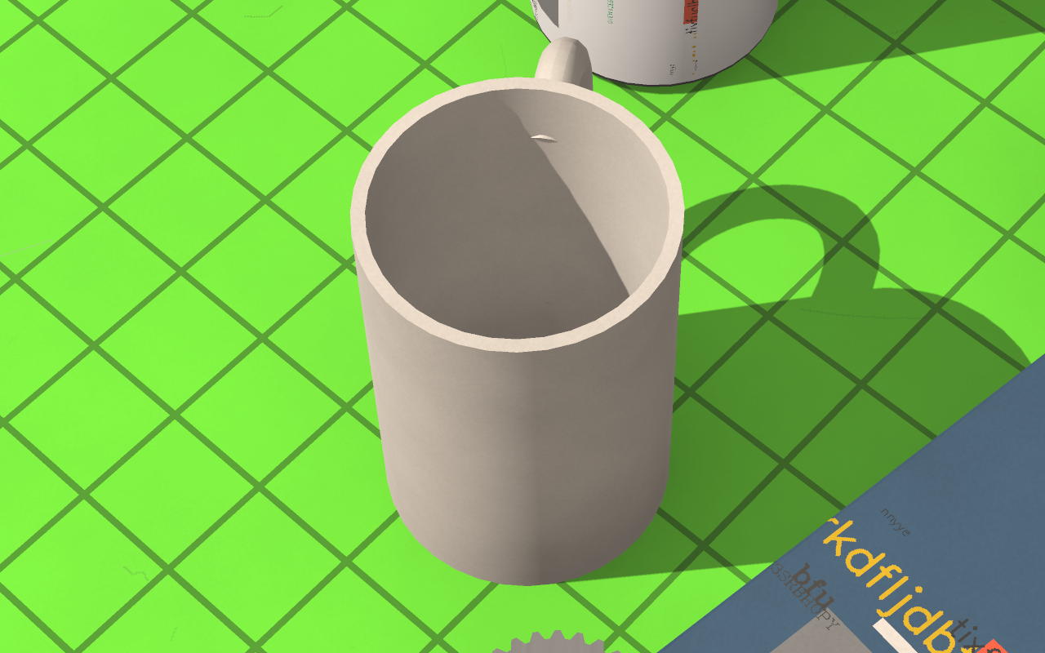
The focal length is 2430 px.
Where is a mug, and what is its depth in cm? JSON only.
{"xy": [522, 259], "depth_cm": 55.8}
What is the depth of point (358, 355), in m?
0.591
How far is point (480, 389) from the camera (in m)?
0.484
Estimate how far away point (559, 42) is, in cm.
53.1
